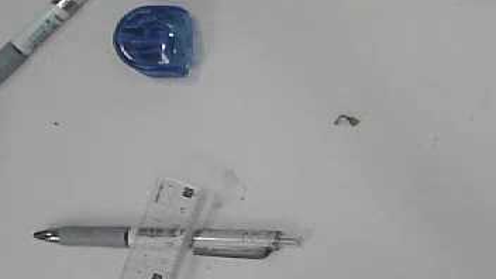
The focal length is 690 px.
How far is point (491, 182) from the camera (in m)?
0.37
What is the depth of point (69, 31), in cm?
40.0
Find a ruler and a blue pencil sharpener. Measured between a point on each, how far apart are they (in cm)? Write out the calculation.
Ruler: at (155, 258), depth ≈ 38.0 cm
Blue pencil sharpener: at (152, 37), depth ≈ 37.6 cm
Difference in the image plane ≈ 12.0 cm
Depth difference = 38.0 - 37.6 = 0.4 cm
Total distance = √(difference in the image plane² + depth difference²) = √(12.0² + 0.4²) = 12.0 cm
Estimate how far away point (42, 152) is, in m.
0.40
